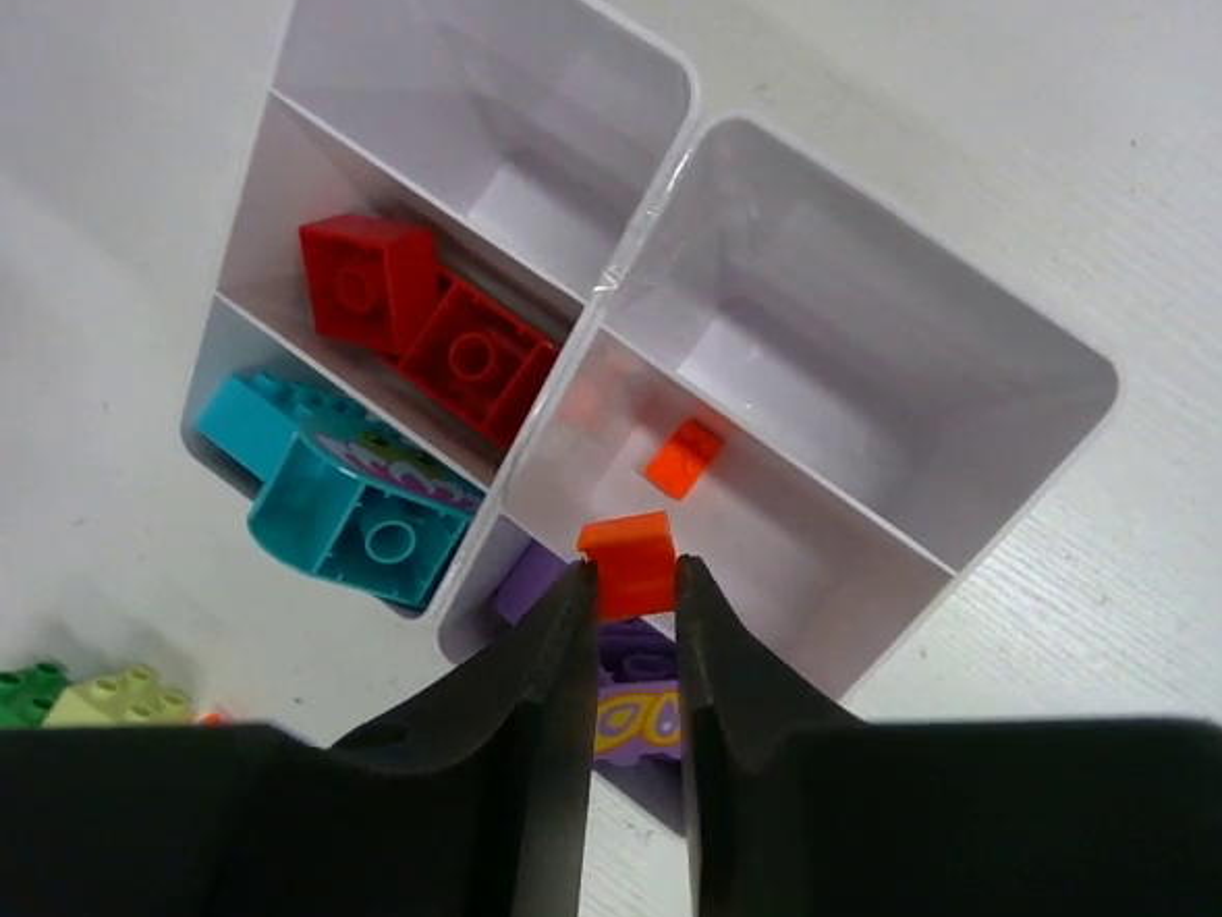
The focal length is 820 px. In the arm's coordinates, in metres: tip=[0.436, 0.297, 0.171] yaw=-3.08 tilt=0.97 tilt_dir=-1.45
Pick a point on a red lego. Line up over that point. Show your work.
Red lego: at (478, 359)
Going straight down, the gripper lands at: (639, 576)
Error right in the image ~ -0.055 m
Error up in the image ~ 0.058 m
Image right, in the arm's axes = (cos(yaw), sin(yaw)) = (cos(-3.08), sin(-3.08)) = (-0.998, -0.062)
Image up, in the arm's axes = (-sin(yaw), cos(yaw)) = (0.062, -0.998)
Move = error right * image right + error up * image up = -0.055 * (-0.998, -0.062) + 0.058 * (0.062, -0.998) = (0.058, -0.054) m
Goal = tip + move = (0.436, 0.297) + (0.058, -0.054) = (0.494, 0.243) m
Length of the move = sqrt(0.058**2 + (-0.054)**2) = 0.079 m
Lined up before the move (within 0.02 m)? 0.079 >= 0.02, so no
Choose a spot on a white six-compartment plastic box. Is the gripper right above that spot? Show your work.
White six-compartment plastic box: at (528, 179)
Going straight down, the gripper lands at: (639, 576)
Error right in the image ~ -0.055 m
Error up in the image ~ 0.137 m
Image right, in the arm's axes = (cos(yaw), sin(yaw)) = (cos(-3.08), sin(-3.08)) = (-0.998, -0.062)
Image up, in the arm's axes = (-sin(yaw), cos(yaw)) = (0.062, -0.998)
Move = error right * image right + error up * image up = -0.055 * (-0.998, -0.062) + 0.137 * (0.062, -0.998) = (0.063, -0.133) m
Goal = tip + move = (0.436, 0.297) + (0.063, -0.133) = (0.499, 0.164) m
Length of the move = sqrt(0.063**2 + (-0.133)**2) = 0.147 m
Lined up (within 0.02 m)? 0.147 >= 0.02, so no
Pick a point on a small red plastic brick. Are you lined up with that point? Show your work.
Small red plastic brick: at (370, 268)
Going straight down, the gripper lands at: (639, 576)
Error right in the image ~ -0.079 m
Error up in the image ~ 0.081 m
Image right, in the arm's axes = (cos(yaw), sin(yaw)) = (cos(-3.08), sin(-3.08)) = (-0.998, -0.062)
Image up, in the arm's axes = (-sin(yaw), cos(yaw)) = (0.062, -0.998)
Move = error right * image right + error up * image up = -0.079 * (-0.998, -0.062) + 0.081 * (0.062, -0.998) = (0.084, -0.076) m
Goal = tip + move = (0.436, 0.297) + (0.084, -0.076) = (0.520, 0.221) m
Length of the move = sqrt(0.084**2 + (-0.076)**2) = 0.113 m
Lined up (within 0.02 m)? 0.113 >= 0.02, so no
